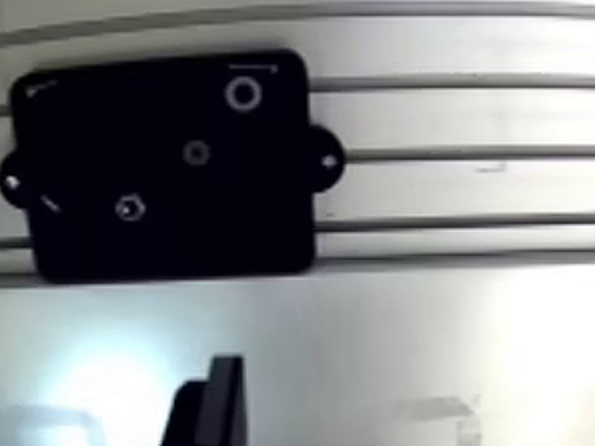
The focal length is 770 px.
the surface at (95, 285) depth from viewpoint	53.8cm.
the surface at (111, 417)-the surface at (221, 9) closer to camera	The surface at (221, 9).
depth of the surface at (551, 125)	51.1cm.
